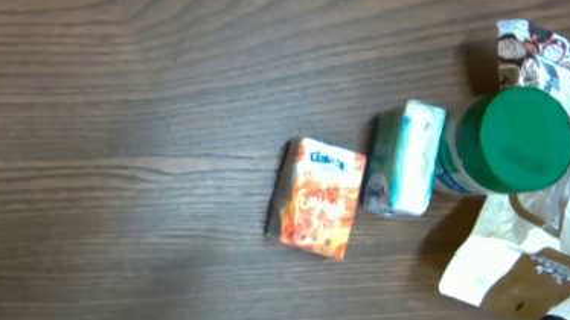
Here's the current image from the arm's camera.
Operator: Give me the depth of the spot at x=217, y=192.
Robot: 35.0 centimetres
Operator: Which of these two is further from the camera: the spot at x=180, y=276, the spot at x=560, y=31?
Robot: the spot at x=560, y=31
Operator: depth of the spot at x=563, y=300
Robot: 38.7 centimetres
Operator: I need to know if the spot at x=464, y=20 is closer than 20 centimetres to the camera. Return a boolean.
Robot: false
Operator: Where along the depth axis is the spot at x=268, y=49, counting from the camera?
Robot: 37.1 centimetres
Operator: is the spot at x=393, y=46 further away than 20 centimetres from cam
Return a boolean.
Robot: true
